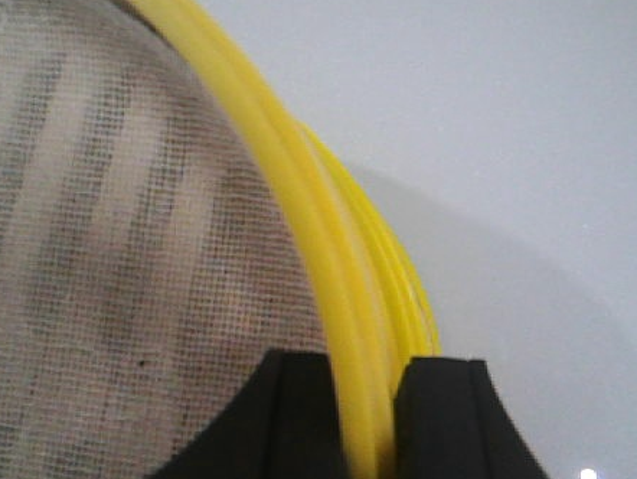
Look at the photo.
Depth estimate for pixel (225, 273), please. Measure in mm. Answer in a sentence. Measured from the camera, pixel (225, 273) is 141 mm away.
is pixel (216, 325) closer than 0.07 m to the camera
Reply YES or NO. NO
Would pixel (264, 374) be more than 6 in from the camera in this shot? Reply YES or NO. NO
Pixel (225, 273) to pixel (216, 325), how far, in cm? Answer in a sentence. The distance separating pixel (225, 273) and pixel (216, 325) is roughly 1.0 cm.
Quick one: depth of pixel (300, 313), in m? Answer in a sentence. The distance from the camera to pixel (300, 313) is 0.136 m.
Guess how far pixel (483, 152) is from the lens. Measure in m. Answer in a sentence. The range from the camera to pixel (483, 152) is 0.235 m.
